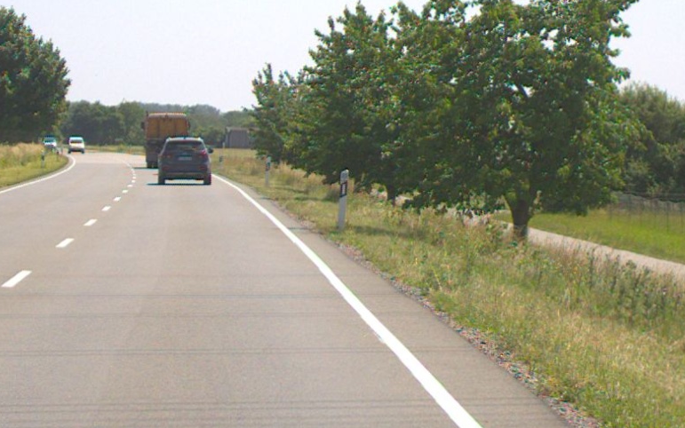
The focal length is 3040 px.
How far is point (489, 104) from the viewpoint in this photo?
170 ft

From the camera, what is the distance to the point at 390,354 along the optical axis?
71.5 ft

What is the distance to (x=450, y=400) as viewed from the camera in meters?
18.0

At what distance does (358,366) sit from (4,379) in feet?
8.46

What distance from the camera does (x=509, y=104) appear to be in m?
52.2

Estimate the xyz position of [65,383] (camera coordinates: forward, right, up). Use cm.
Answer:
(1909, -174, -106)

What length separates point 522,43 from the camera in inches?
2044

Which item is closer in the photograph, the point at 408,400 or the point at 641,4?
the point at 408,400

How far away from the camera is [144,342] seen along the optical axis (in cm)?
2281

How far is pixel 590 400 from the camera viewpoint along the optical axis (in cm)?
1842

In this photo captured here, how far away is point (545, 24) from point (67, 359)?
31442 mm

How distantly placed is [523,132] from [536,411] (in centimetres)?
3643

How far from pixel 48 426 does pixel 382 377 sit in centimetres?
376

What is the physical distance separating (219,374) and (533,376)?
80.4 inches

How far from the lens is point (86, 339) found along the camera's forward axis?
23.1m

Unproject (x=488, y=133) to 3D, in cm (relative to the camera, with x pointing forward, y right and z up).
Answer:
(5303, 253, 139)

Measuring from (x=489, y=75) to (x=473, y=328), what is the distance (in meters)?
29.7

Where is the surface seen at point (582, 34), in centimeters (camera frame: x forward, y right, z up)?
(5539, 436, 324)

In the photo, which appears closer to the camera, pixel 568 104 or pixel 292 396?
pixel 292 396

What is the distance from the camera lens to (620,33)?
5099 cm
